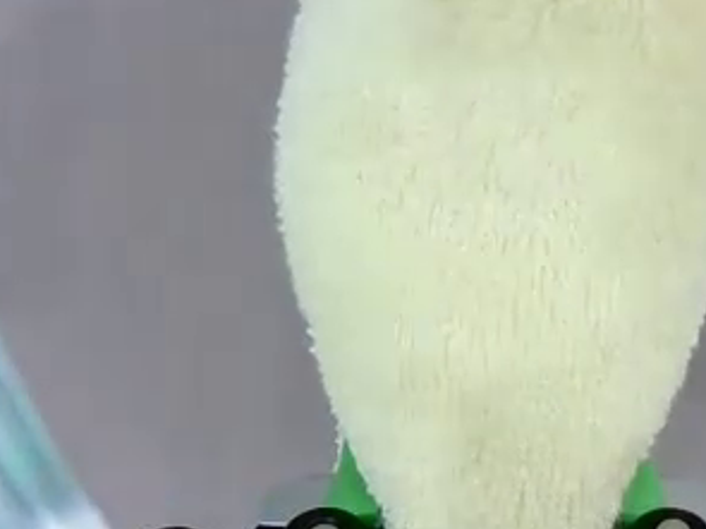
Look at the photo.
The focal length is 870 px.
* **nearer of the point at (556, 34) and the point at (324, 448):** The point at (556, 34).
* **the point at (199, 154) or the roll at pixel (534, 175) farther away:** The point at (199, 154).
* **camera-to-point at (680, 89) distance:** 3.9 in.
